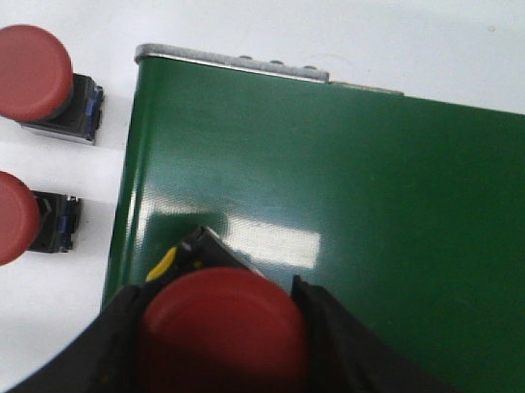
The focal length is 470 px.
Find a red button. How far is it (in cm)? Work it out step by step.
Position in the image: (223, 356)
Endpoints: (137, 358), (306, 358)
Size in pixels = 306 - 137 = 169 px
Real size ≈ 3.7 cm
Depth = focal length · real size / size in pixels = 470 · 3.7 / 169 = 10.3 cm
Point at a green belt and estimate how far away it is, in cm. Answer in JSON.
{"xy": [342, 212], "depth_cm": 19.4}
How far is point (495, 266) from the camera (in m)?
0.195
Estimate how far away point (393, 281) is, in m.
0.193
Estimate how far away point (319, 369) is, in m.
0.099
